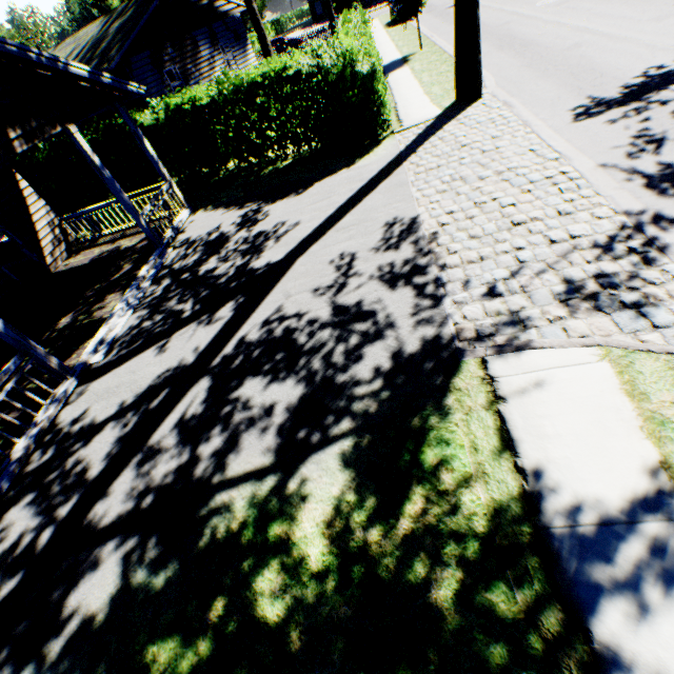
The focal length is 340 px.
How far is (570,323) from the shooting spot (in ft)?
15.1

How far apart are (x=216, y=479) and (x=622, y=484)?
467 cm

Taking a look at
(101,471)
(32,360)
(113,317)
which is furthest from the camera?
(113,317)

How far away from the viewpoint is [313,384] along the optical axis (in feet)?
17.3

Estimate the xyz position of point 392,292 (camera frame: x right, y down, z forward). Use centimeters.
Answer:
(102, -82, 620)

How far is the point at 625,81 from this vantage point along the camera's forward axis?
9.09 m

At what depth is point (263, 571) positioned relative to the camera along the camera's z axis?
3.73 m

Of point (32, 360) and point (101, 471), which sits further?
point (32, 360)

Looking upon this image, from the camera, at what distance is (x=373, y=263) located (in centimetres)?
695

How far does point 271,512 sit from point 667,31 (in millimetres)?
17462

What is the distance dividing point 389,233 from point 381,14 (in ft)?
153

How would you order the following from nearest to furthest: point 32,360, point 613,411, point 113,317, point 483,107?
point 613,411
point 32,360
point 113,317
point 483,107

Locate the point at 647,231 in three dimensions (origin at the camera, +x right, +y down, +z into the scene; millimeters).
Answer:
(4918, -1678, 5344)

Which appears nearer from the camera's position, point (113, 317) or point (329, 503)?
point (329, 503)

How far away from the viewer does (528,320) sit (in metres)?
4.83

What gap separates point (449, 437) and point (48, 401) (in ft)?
24.6

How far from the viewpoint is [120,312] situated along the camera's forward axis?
27.6ft

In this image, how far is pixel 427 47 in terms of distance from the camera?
18891 mm

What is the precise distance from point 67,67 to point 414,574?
11848 millimetres

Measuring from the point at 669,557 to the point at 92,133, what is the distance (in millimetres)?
19993

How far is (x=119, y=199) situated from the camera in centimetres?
937

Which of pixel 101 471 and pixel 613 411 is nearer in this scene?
pixel 613 411

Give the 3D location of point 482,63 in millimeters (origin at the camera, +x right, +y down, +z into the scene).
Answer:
(6124, -11473, 14148)
